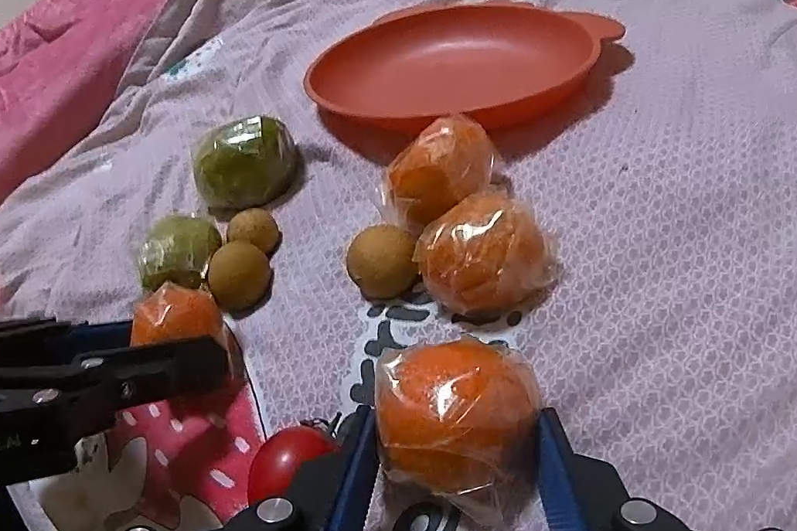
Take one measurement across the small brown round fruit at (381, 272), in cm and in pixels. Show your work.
Physical span ~ 2.5 cm
Endpoints: (376, 225), (385, 299)
Span in the image = sqrt((385 - 376)**2 + (299 - 225)**2) = 75 px
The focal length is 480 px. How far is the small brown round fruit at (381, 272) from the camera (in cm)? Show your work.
Distance = focal length * physical span / span in the image = 480 * 2.5 / 75 = 16.0 cm
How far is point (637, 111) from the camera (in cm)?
17.9
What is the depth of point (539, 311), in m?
0.140
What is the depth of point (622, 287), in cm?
13.5
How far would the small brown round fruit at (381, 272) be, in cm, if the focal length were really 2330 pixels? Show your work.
Distance = focal length * physical span / span in the image = 2330 * 2.5 / 75 = 77.7 cm
